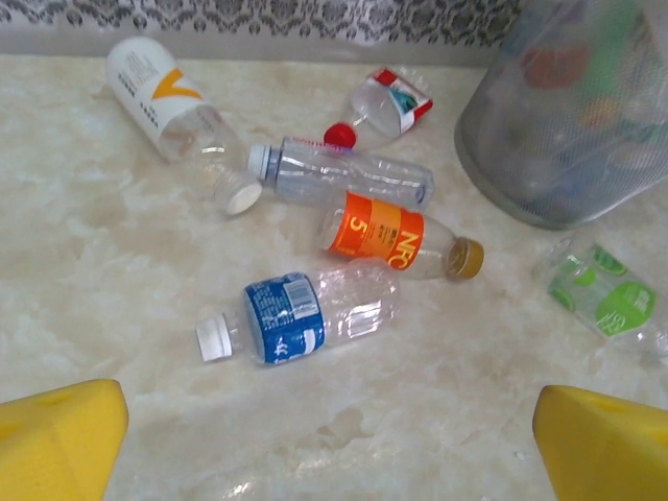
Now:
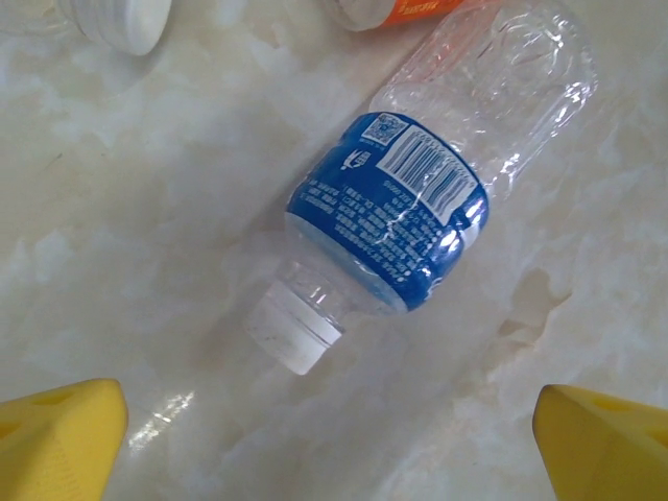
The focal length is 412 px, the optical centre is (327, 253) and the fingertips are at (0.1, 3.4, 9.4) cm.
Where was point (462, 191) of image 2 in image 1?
[310, 311]
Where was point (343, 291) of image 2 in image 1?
[245, 334]
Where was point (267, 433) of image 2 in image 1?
[165, 399]
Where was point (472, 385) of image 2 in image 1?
[286, 451]
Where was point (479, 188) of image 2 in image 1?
[319, 315]
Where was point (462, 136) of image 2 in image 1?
[321, 291]
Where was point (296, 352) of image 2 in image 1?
[208, 340]
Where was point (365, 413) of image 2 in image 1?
[219, 423]
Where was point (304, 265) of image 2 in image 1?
[236, 314]
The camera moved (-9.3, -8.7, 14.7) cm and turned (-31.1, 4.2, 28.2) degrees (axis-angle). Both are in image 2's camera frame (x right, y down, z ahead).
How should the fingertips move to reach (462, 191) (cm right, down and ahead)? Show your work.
Same point in image 1: (310, 311)
Lens distortion: small
Corrected for the turn = (310, 311) rotated by (31.1, -4.2, -28.2) degrees = (252, 96)
Shift in x = 252 − 462 = -210 px
Pixels from centre = 252 − 327 = -75 px
Depth = (focal length × move right − pixels from centre × move ahead) ÷ shift = (412 × (-9.3) − (-75) × 14.7) ÷ (-210) = (-3831.6 − (-1102.5)) ÷ (-210) = -2729.1 ÷ (-210) = 13.0 cm
Right of the camera = (x − centre x) × depth ÷ focal length = (462 − 327) × 13.0 ÷ 412 = 4.3 cm
Down from the camera = (y − centre y) × depth ÷ focal length = (191 − 253) × 13.0 ÷ 412 = -2.0 cm
From the fingertips = (right, down, depth) − fingertips = (4.3, -2.0, 13.0) − (0.1, 3.4, 9.4) = (4.2, -5.4, 3.6) cm
Would closing now pinch that exact spot? no
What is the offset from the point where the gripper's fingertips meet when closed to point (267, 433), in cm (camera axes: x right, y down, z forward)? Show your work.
Same point in image 1: (165, 399)
Lens distortion: small
Corrected for the turn = (165, 399) rotated by (31.1, -4.2, -28.2) degrees = (176, 241)
Shift in y = 241 − 433 = -192 px
Pixels from centre = 241 − 253 = -12 px
Depth = (focal length × move down − pixels from centre × move ahead) ÷ shift = (412 × (-8.7) − (-12) × 14.7) ÷ (-192) = (-3584.4 − (-176.4)) ÷ (-192) = -3408 ÷ (-192) = 17.8 cm
Right of the camera = (x − centre x) × depth ÷ focal length = (267 − 327) × 17.8 ÷ 412 = -2.6 cm
Down from the camera = (y − centre y) × depth ÷ focal length = (433 − 253) × 17.8 ÷ 412 = 7.8 cm
From the fingertips = (right, down, depth) − fingertips = (-2.6, 7.8, 17.8) − (0.1, 3.4, 9.4) = (-2.7, 4.4, 8.4) cm
Would closing now pinch that exact spot? no
